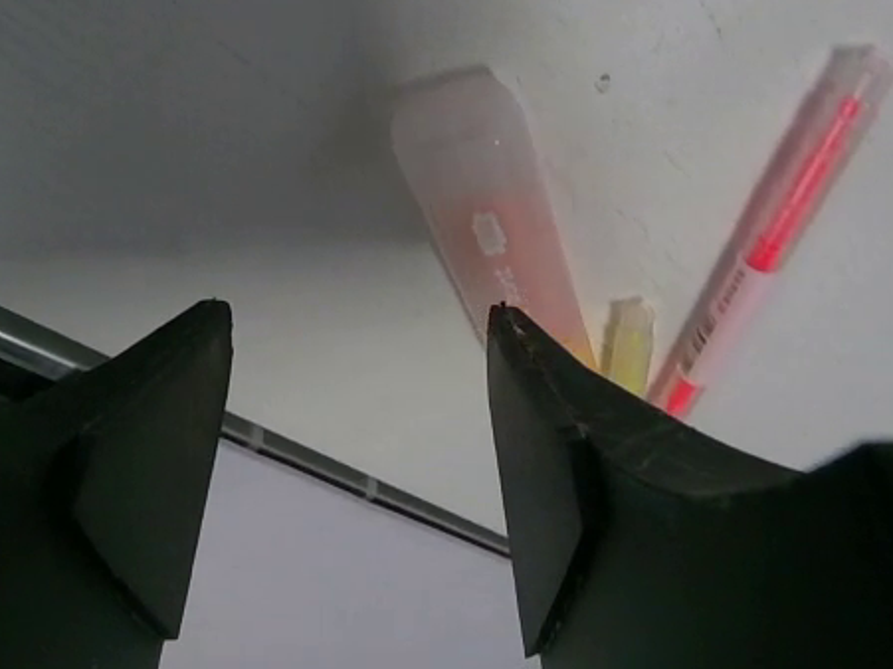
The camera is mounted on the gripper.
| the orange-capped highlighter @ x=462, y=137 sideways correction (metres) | right by 0.020 |
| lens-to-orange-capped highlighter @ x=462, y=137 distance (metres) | 0.148 |
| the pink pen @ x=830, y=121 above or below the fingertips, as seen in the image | above |
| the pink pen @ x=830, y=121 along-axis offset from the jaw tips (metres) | 0.029 |
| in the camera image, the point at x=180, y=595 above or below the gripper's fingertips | below |
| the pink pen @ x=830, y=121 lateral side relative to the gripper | right |
